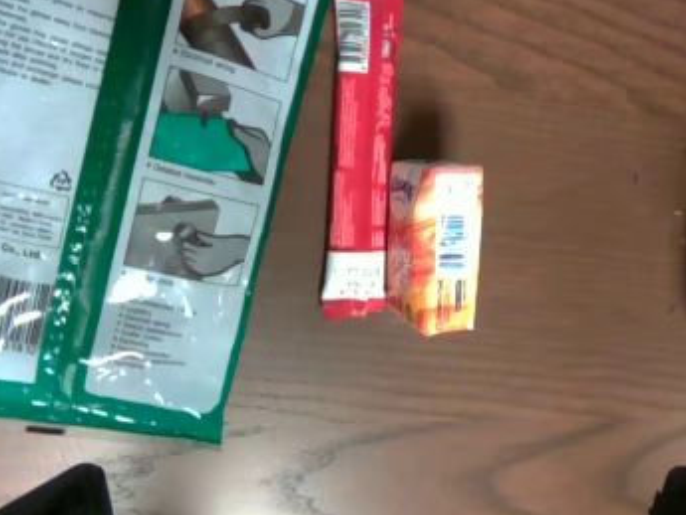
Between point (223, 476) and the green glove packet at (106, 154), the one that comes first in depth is the green glove packet at (106, 154).
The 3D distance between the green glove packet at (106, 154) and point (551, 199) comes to 22 cm.
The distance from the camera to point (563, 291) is 36 cm.
